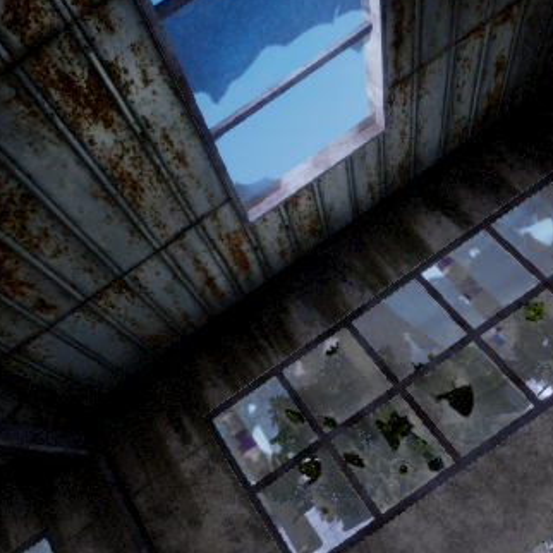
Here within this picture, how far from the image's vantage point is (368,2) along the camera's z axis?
16.4 ft

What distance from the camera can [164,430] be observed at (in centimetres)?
721

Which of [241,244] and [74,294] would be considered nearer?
[74,294]

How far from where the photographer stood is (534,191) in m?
7.80

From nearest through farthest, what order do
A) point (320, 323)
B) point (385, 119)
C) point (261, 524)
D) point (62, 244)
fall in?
point (62, 244), point (385, 119), point (261, 524), point (320, 323)

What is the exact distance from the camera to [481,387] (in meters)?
29.6

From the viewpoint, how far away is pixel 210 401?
23.9 ft

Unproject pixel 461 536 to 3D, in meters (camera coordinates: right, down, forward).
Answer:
(1.87, 2.72, 6.58)

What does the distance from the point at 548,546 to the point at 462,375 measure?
945 cm

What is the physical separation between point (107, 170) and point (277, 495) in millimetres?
24164

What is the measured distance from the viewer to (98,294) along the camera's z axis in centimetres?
567

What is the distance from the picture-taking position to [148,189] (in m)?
4.92

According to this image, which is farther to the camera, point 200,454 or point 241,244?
point 200,454

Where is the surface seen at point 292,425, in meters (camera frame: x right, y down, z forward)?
(0.49, 6.57, 26.00)

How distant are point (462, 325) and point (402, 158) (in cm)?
220

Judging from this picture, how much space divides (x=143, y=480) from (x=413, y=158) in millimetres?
5418

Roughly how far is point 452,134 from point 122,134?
16.4 ft

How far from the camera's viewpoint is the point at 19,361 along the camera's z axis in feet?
18.8

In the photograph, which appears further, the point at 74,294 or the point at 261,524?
the point at 261,524

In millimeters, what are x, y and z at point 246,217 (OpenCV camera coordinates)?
(-370, -680, 6153)

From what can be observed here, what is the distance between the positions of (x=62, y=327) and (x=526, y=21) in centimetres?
627

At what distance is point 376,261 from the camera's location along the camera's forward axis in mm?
7646

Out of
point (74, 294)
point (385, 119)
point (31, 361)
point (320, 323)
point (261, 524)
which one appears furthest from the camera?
point (320, 323)
